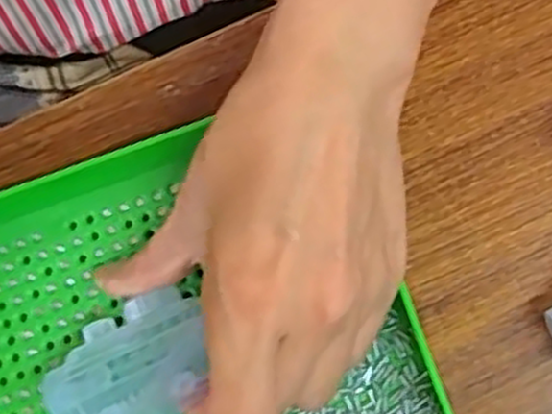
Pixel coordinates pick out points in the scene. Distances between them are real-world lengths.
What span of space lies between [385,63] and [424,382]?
12.2 cm

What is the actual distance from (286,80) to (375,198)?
0.154 feet

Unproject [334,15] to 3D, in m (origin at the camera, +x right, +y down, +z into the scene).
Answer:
(0.019, -0.059, 0.231)

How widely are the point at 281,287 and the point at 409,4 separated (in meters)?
0.098

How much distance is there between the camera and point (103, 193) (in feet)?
1.051

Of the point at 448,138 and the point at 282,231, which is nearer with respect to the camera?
the point at 282,231

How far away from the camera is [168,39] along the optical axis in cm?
39.3

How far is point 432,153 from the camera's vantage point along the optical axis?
0.307 meters

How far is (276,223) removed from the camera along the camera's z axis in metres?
0.227

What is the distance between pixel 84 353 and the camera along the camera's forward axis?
29.1 cm

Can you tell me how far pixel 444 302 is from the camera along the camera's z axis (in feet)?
0.971

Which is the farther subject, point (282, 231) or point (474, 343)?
point (474, 343)

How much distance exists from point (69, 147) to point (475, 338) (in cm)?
18.7

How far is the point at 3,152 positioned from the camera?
0.345 metres

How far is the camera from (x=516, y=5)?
30.5 centimetres

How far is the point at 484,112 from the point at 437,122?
0.067ft

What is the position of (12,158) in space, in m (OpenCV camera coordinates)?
(-0.106, -0.020, 0.343)

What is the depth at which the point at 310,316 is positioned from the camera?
226mm

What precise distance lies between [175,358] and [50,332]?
0.224 feet

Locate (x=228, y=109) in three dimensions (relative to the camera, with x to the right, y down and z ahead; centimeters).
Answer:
(-1.3, -3.1, 24.6)
